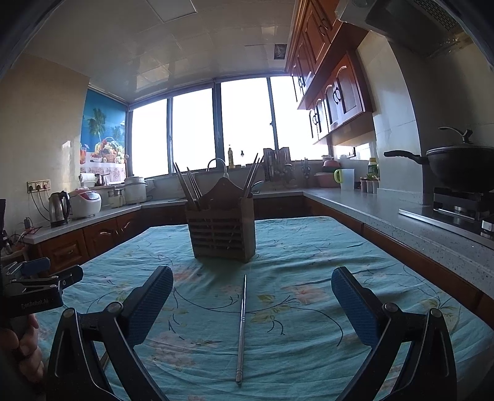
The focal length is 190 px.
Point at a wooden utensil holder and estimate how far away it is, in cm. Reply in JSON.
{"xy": [220, 233], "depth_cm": 40.7}
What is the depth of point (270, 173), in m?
1.776
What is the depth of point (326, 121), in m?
1.359
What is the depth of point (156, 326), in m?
0.193
